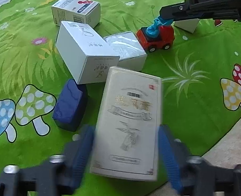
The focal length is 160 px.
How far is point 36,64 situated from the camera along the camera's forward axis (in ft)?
0.668

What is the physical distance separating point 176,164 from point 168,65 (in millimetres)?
172

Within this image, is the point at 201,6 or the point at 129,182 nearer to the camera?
the point at 201,6

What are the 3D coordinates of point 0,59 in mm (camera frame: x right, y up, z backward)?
(-194, 56, -204)

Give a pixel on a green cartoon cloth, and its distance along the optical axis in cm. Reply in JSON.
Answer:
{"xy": [3, 66], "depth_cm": 19.9}

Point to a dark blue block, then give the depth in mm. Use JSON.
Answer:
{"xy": [71, 104], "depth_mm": 156}

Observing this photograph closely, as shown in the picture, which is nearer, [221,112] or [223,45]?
[221,112]

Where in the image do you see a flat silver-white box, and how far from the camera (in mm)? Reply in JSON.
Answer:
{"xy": [127, 53], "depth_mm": 182}

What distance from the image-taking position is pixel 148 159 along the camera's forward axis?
0.387 feet

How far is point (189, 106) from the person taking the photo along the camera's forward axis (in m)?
0.198

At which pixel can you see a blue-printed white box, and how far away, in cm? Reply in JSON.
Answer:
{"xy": [76, 10], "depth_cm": 20.3}

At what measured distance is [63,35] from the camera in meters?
0.174

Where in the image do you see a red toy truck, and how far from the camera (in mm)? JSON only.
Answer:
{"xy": [155, 36], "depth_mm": 212}

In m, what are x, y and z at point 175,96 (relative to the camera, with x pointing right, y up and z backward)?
(0.071, 0.002, -0.203)

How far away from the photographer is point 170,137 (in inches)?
4.13

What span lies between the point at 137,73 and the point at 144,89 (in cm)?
1.8

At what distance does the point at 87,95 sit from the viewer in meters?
0.193

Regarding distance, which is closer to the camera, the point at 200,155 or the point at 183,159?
the point at 183,159

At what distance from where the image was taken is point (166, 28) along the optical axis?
0.210m

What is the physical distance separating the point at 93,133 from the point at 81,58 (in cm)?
7.1

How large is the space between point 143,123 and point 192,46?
0.612 ft

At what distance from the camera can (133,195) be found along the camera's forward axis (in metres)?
0.149
